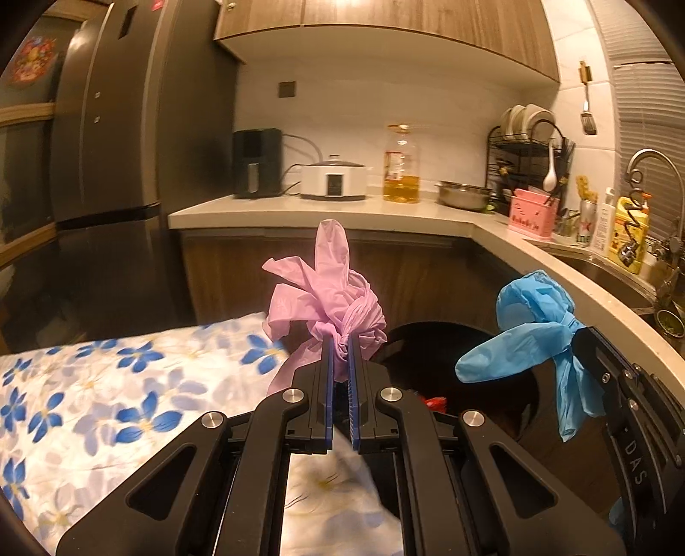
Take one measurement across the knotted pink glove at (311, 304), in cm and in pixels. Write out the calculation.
True size ≈ 5.8 cm
Edges: (269, 312), (374, 293)
Size in pixels = √((374 - 269)² + (312 - 293)²) = 107 px
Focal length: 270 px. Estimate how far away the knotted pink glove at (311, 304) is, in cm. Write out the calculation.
Distance = focal length × true size / size in pixels = 270 × 5.8 / 107 = 14.6 cm
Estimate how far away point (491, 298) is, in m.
0.642
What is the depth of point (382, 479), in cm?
25.7
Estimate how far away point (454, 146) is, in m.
1.138
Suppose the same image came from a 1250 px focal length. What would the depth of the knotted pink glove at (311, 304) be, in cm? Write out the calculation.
Distance = focal length × true size / size in pixels = 1250 × 5.8 / 107 = 67.8 cm
